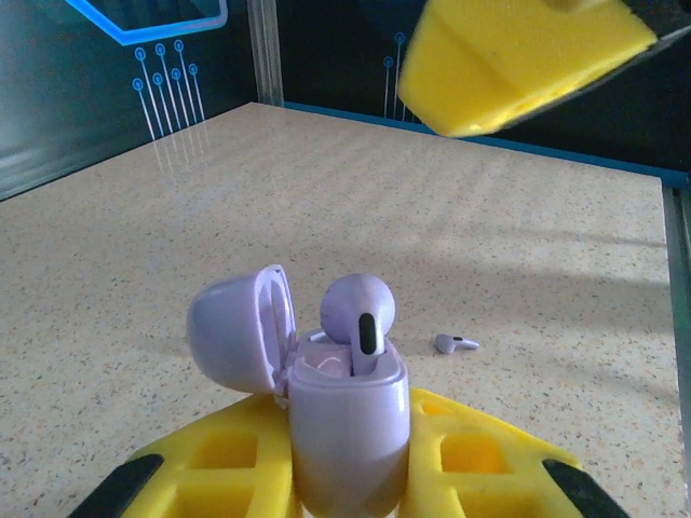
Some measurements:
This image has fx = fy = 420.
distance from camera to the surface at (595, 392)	286 mm
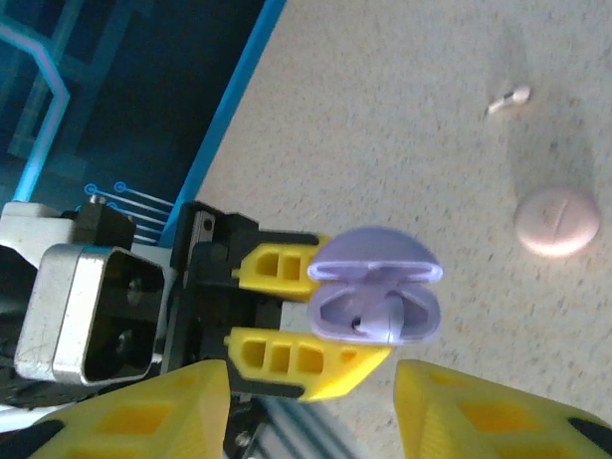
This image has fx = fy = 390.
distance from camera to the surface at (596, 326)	240 mm
